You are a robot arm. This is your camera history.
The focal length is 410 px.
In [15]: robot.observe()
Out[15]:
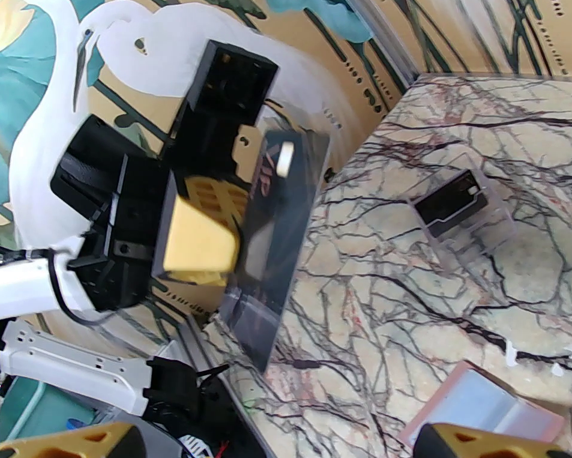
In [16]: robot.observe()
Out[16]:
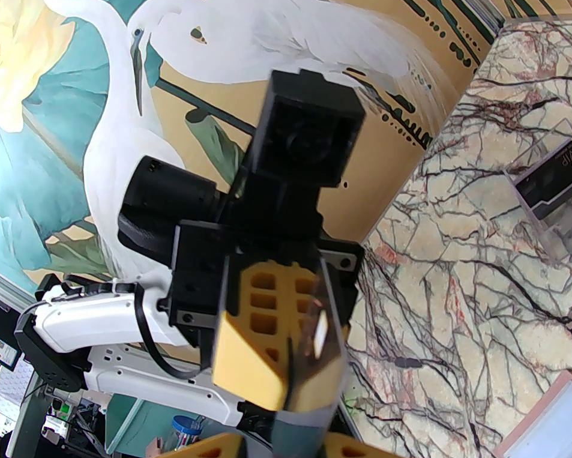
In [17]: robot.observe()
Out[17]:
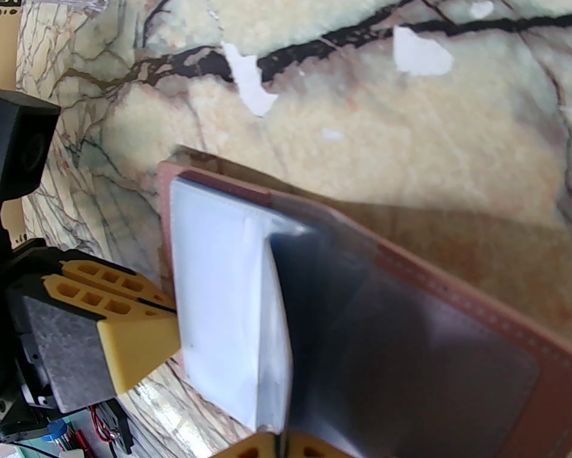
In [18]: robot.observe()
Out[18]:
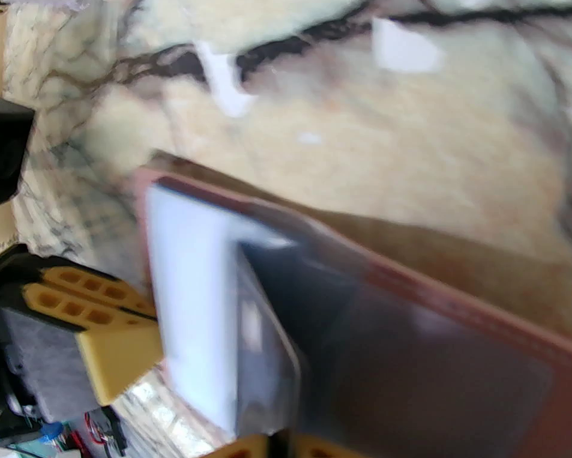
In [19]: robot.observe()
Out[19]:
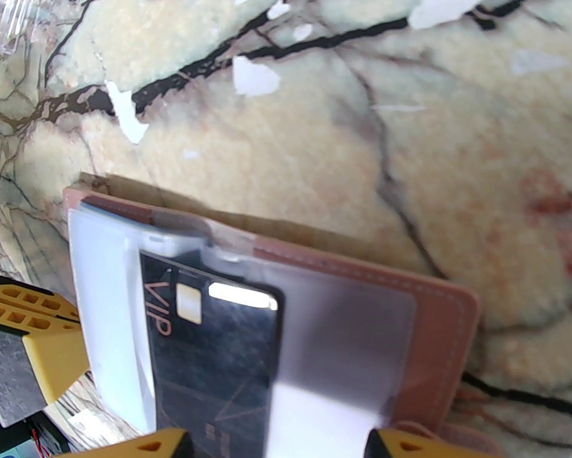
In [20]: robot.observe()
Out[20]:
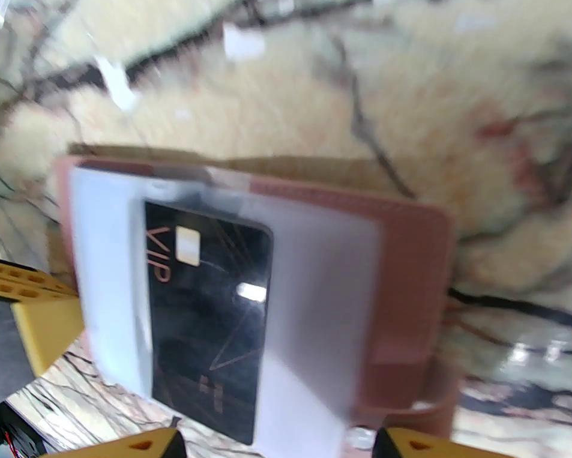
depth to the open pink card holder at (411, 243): 9.6 cm
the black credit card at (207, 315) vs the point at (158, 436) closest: The point at (158, 436)
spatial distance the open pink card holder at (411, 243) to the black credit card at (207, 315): 6.7 cm
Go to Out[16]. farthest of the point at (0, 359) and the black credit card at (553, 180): The point at (0, 359)
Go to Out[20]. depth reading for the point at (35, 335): 13.9 cm
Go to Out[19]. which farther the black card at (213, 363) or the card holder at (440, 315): The black card
